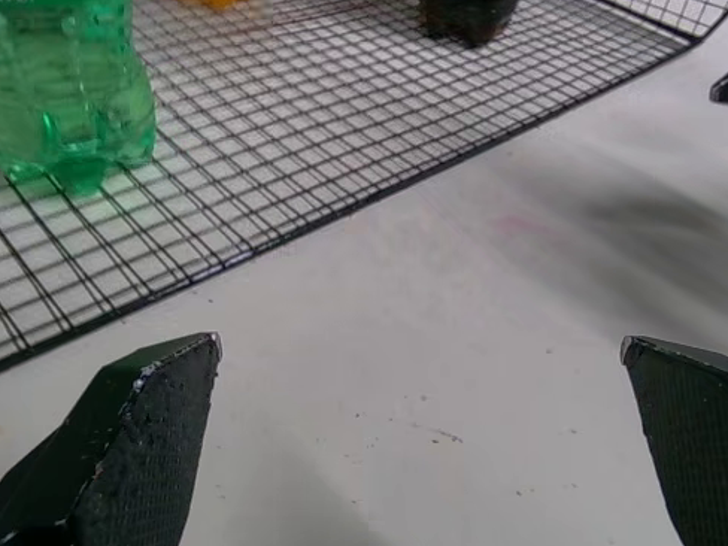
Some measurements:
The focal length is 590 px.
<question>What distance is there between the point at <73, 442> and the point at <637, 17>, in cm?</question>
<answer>about 47.9 cm</answer>
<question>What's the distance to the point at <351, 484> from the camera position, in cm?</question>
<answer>about 14.8 cm</answer>
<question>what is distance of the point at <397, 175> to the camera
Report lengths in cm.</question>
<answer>about 25.1 cm</answer>
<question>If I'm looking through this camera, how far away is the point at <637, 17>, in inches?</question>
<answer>about 17.0 in</answer>
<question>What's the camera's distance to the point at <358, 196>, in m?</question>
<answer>about 0.238 m</answer>
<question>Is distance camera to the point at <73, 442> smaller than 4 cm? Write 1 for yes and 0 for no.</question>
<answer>0</answer>
